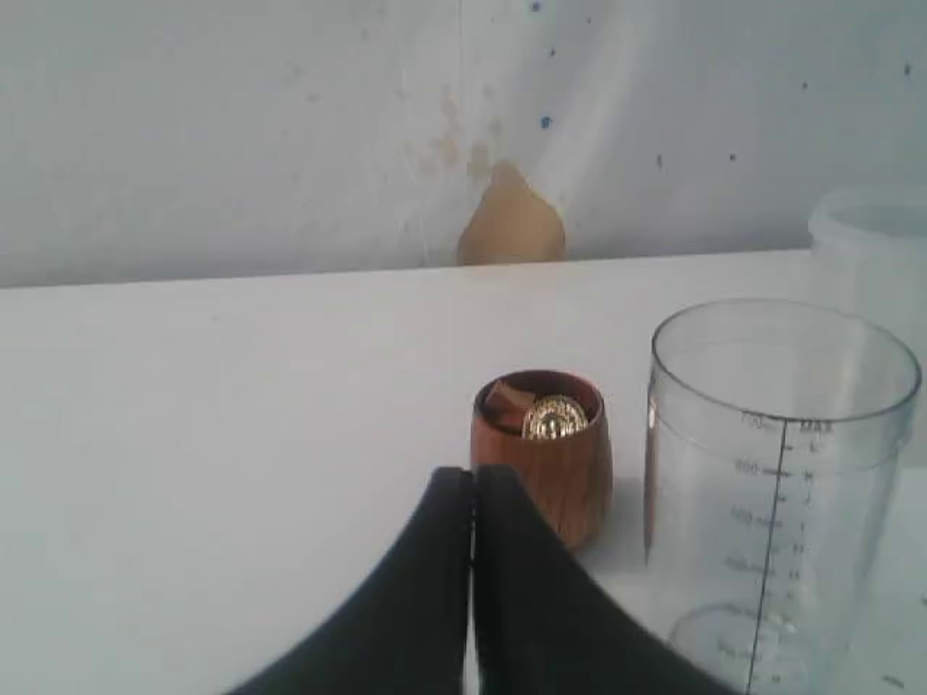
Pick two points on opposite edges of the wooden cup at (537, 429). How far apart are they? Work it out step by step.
True span ≈ 8.4 cm
Opposite edges: (487, 385), (610, 492)
Apparent span = √((610 − 487)² + (492 − 385)²) = 163 px
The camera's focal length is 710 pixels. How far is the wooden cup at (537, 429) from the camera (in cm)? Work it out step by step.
Distance = focal length × true span / apparent span = 710 × 8.4 / 163 = 36.6 cm
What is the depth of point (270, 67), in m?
0.697
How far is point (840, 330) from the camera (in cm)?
27.9
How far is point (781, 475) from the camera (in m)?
0.233
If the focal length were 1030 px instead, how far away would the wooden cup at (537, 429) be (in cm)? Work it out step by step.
Distance = focal length × true span / apparent span = 1030 × 8.4 / 163 = 53.1 cm
